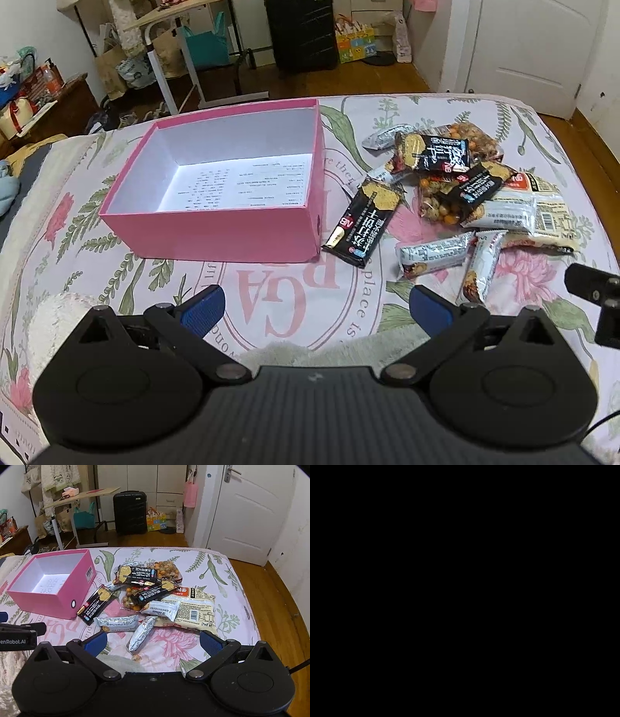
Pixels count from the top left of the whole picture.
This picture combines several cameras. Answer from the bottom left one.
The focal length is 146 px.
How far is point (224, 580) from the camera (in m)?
0.483
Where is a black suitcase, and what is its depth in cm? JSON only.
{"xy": [129, 512], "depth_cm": 139.1}
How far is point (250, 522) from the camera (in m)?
1.021
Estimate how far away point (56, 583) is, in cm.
46.6
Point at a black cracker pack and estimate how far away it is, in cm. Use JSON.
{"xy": [96, 604], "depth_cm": 37.6}
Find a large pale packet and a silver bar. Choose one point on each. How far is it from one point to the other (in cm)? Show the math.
Large pale packet: pixel (193, 612), depth ≈ 34.8 cm
Silver bar: pixel (141, 635), depth ≈ 31.0 cm
Difference across the image ≈ 13.4 cm
Depth difference = 34.8 − 31.0 = 3.8 cm
Straight-line distance = √(difference across the image² + depth difference²) = √(13.4² + 3.8²) = 13.9 cm
